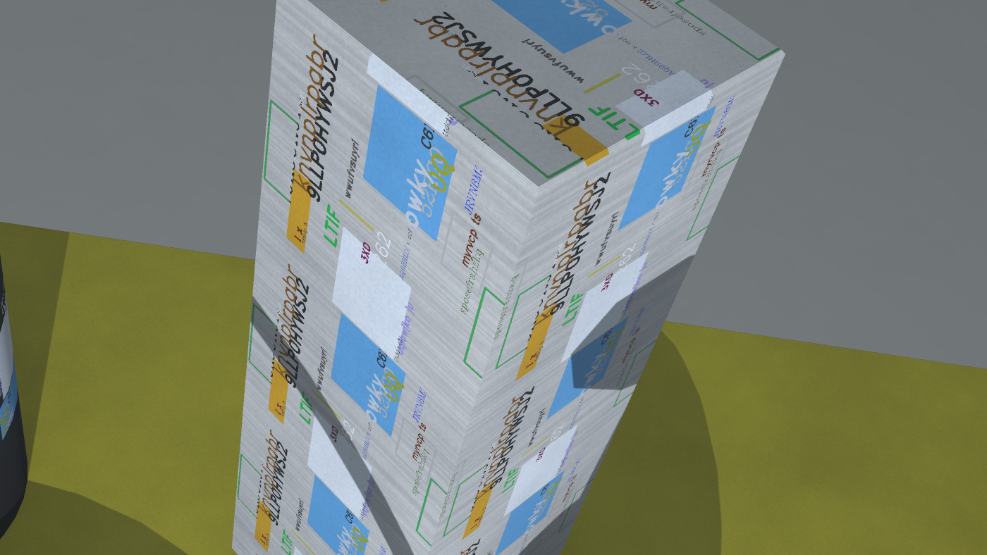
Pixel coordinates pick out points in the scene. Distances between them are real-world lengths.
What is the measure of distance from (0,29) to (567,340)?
4.888 ft

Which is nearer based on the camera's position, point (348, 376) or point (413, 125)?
point (413, 125)

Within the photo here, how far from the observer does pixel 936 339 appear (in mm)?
1508

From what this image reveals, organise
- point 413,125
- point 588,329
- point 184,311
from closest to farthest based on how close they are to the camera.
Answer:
point 413,125 → point 588,329 → point 184,311

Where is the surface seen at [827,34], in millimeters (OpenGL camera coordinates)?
(528, 384, -1942)

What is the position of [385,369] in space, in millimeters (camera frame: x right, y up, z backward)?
(-23, -19, -259)

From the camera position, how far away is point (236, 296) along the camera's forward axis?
437mm

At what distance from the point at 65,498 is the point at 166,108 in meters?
1.215

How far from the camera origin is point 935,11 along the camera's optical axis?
2060mm

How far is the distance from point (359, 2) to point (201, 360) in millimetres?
217

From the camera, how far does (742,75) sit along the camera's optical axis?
235mm

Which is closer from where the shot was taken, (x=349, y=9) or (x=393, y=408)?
(x=349, y=9)

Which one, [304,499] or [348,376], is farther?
[304,499]

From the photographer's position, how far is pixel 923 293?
1.562 m

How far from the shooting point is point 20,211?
1.358 metres

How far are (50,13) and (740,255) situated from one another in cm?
94.7

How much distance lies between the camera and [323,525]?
31.5 centimetres

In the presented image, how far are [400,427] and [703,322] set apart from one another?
3.984ft

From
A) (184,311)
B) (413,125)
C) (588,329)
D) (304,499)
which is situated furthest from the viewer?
(184,311)

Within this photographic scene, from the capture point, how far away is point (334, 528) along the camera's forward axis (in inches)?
12.24

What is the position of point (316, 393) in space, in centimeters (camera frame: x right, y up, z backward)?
(-4.1, -2.7, -28.6)

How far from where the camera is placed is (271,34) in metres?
1.663

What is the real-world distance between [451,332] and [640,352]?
8.2cm
